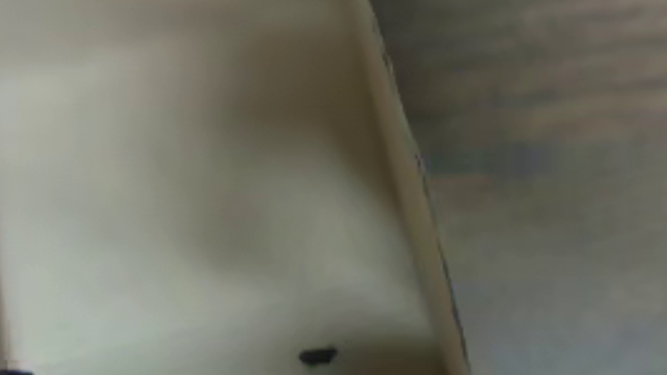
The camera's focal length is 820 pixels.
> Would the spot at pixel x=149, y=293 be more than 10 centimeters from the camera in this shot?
yes
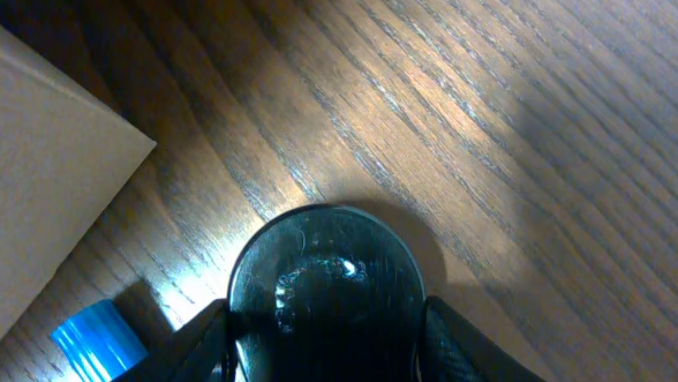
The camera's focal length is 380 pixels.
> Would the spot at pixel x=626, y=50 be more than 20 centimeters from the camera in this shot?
no
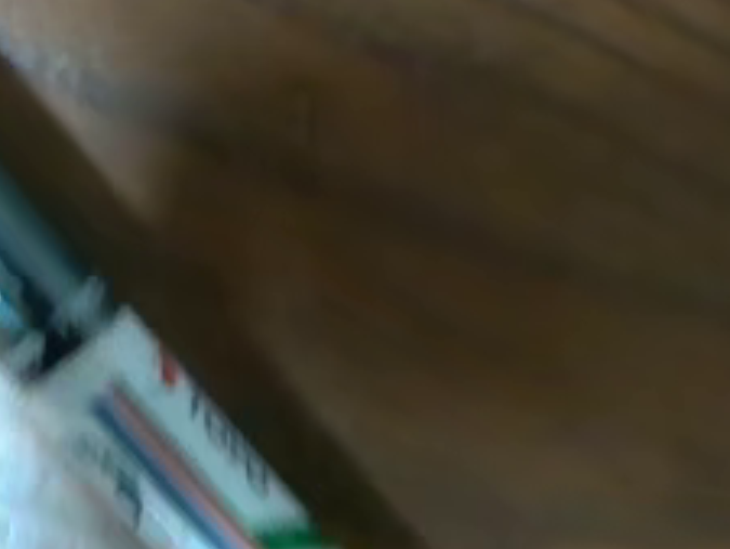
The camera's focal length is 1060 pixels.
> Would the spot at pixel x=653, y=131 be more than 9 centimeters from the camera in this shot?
yes
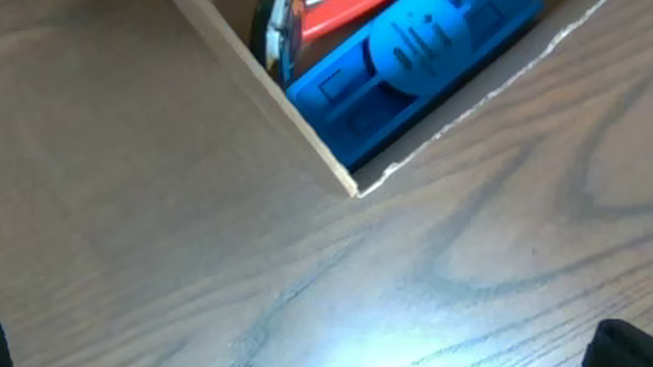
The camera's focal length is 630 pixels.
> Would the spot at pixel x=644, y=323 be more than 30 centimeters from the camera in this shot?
yes
